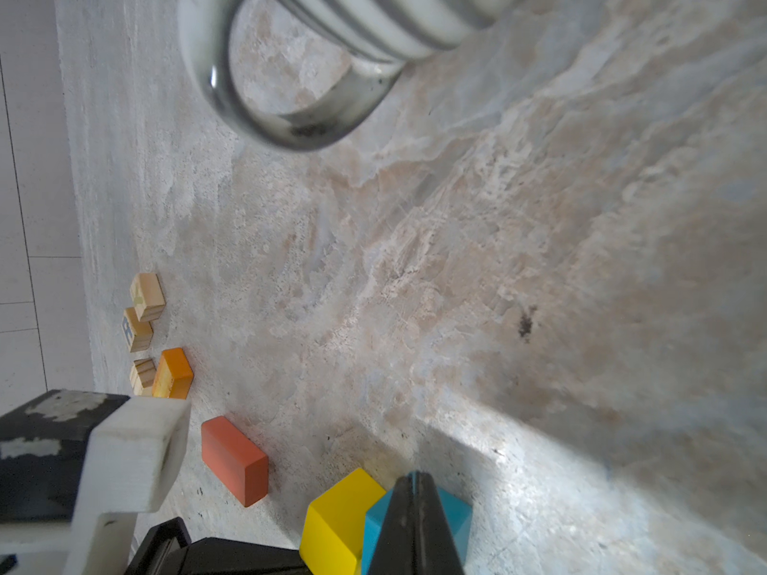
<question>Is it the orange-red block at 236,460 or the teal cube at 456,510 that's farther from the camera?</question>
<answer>orange-red block</answer>
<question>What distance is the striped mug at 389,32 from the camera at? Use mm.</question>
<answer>77</answer>
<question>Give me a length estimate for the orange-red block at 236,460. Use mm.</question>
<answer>67</answer>
